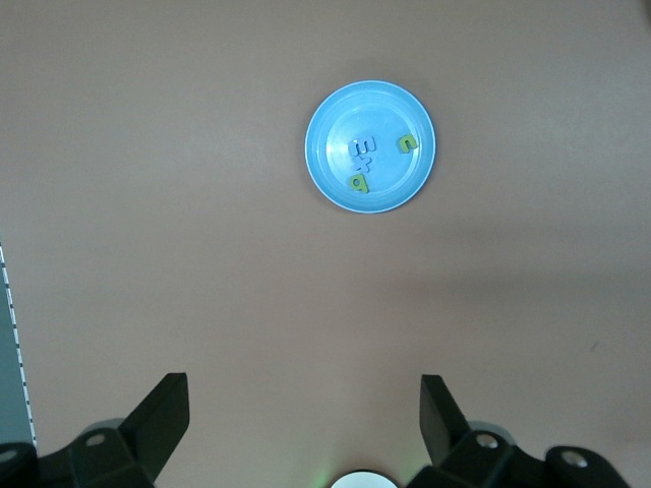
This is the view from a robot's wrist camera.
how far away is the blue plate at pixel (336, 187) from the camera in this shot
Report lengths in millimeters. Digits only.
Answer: 634
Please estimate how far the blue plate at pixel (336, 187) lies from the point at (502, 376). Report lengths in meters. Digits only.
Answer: 0.431
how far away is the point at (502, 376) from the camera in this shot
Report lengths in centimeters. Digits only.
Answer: 67.4
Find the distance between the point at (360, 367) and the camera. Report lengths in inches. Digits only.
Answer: 27.3
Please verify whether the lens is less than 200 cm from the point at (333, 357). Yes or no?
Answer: yes
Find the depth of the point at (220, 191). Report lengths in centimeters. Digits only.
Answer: 66.3
